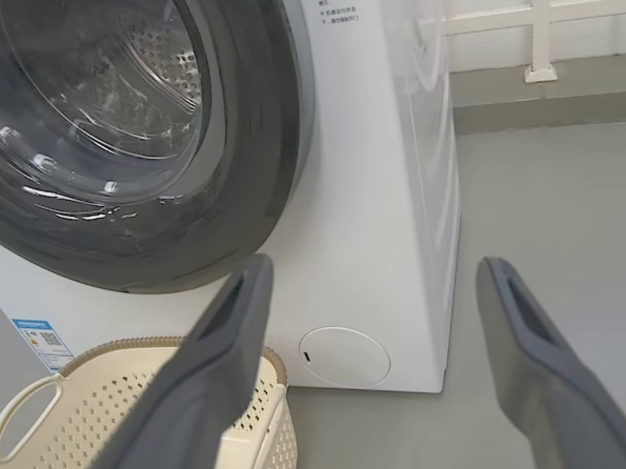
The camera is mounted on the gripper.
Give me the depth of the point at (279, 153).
around 40.2 centimeters
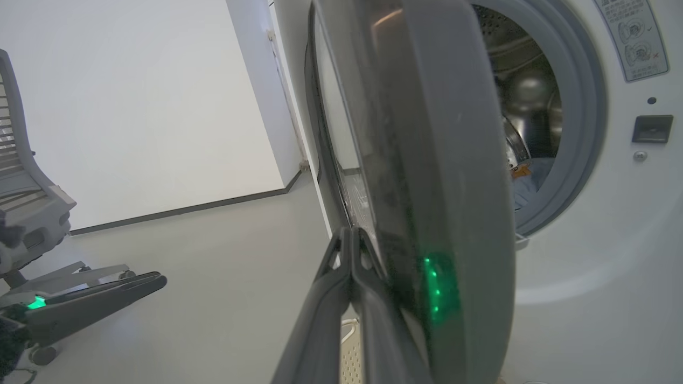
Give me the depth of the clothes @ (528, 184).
around 40.6 centimeters
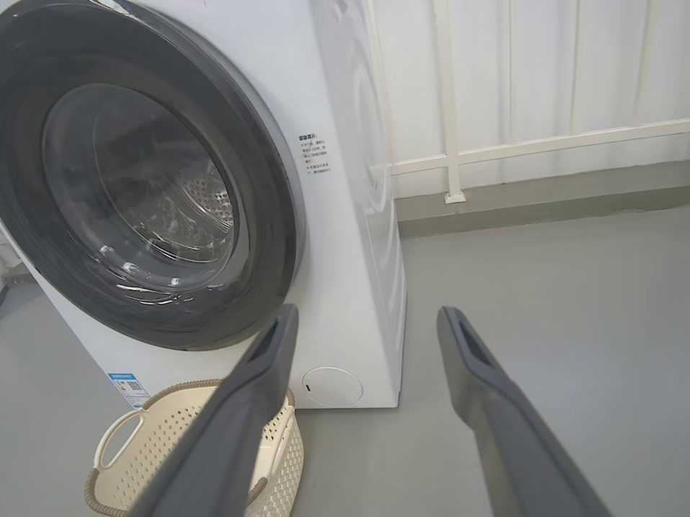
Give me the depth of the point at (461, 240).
around 113.2 centimeters
